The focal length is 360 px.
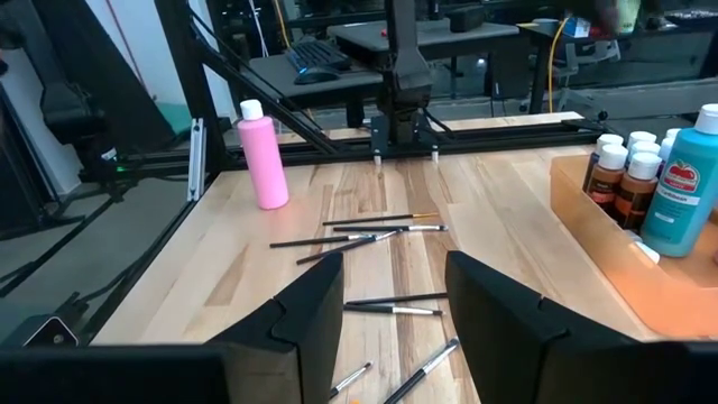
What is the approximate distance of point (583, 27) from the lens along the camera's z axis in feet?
5.895

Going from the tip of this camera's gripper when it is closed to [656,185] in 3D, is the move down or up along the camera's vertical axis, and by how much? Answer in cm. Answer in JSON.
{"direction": "up", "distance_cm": 3.6}

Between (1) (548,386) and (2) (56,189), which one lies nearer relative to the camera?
(1) (548,386)

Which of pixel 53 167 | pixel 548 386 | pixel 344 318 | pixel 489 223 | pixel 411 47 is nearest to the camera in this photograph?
pixel 548 386

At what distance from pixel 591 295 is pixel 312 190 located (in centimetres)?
41.9

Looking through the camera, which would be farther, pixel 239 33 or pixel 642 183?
pixel 239 33

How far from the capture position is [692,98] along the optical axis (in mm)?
3080

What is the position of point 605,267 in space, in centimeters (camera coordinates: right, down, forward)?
(25.7, 7.2, 38.9)

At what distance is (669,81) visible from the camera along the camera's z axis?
11.250 feet

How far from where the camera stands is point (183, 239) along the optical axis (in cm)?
51.8

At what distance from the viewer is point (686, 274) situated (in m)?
0.383

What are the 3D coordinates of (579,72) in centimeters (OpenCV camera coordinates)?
(198.2, -120.0, 335.2)

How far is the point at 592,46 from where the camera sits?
270.8 centimetres

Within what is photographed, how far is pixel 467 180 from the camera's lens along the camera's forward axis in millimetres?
600

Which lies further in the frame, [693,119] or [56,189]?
[693,119]

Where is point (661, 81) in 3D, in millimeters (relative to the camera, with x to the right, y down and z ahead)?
(2812, -1145, 3429)

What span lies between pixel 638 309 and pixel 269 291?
14.81 inches

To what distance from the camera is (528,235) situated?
0.462m

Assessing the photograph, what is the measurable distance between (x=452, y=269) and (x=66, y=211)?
295.6cm

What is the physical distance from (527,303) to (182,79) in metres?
0.675

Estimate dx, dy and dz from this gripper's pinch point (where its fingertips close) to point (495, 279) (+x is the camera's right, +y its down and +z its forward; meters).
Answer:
(0.019, 0.000, -0.026)

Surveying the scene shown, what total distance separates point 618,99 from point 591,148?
125.26 inches

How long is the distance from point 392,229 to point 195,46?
43.8 centimetres

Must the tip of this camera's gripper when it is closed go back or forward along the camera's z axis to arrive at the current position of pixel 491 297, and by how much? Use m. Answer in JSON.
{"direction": "back", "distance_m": 0.034}

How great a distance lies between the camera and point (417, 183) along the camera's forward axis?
1.974 feet

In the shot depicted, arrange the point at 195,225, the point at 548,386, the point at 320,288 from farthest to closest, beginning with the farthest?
the point at 195,225
the point at 320,288
the point at 548,386

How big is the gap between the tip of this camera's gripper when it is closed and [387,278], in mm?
316
